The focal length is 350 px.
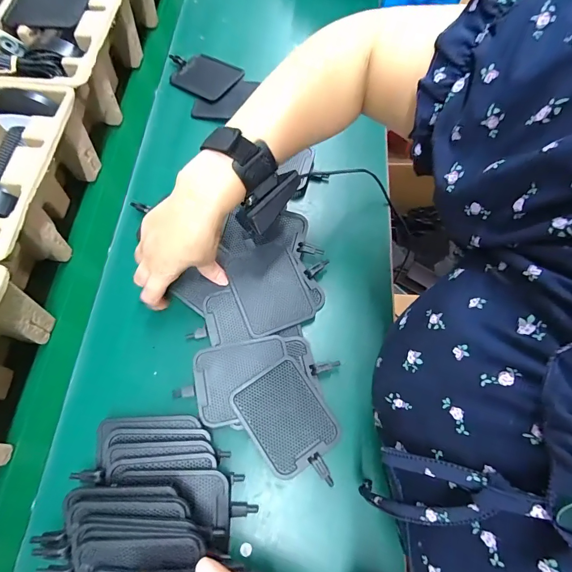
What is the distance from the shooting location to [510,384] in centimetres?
18.0

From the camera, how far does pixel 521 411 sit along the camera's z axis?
0.570ft

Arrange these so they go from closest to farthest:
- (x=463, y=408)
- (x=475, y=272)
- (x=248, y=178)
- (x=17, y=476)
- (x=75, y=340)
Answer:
(x=463, y=408) < (x=475, y=272) < (x=248, y=178) < (x=17, y=476) < (x=75, y=340)

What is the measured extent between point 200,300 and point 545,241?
31.3cm

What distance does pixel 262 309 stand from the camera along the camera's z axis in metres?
0.393

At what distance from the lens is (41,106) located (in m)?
0.409

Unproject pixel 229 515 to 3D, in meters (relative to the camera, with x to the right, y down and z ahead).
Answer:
(-0.052, 0.209, 0.309)

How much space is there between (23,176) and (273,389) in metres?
0.332

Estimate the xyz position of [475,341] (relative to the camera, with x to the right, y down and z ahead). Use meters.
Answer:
(0.105, 0.032, 0.199)

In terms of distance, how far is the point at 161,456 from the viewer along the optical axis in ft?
1.039

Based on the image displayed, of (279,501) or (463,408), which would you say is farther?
(279,501)

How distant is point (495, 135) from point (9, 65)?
52.1 cm

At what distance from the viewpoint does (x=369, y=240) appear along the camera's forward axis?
0.479 metres

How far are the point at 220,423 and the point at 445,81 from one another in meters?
0.335

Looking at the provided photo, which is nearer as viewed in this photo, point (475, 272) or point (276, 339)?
point (475, 272)

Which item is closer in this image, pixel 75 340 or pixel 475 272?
pixel 475 272

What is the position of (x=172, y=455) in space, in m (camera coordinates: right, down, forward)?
(-0.105, 0.158, 0.317)

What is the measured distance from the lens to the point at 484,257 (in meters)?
0.226

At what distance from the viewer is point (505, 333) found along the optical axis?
190 mm

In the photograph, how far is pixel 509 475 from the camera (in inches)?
6.89

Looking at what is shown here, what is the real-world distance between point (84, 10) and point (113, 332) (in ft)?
1.379

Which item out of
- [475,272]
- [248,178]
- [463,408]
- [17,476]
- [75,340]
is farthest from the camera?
[75,340]

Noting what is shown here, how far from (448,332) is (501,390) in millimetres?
42
